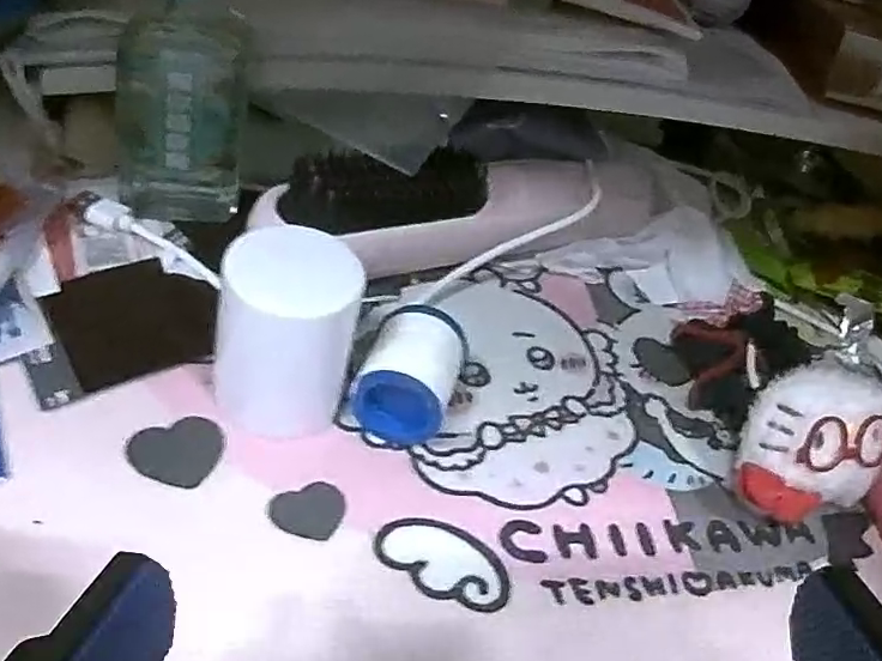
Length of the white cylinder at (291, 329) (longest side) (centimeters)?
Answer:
Approx. 6.4 centimeters
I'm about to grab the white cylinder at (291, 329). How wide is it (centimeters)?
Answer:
Approx. 3.9 centimeters
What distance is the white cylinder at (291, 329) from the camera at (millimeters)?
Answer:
Approx. 188 millimeters
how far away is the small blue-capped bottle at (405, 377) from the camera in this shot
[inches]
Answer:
Approx. 8.4 inches
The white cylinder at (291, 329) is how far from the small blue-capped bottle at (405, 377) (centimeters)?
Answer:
Approx. 3.9 centimeters
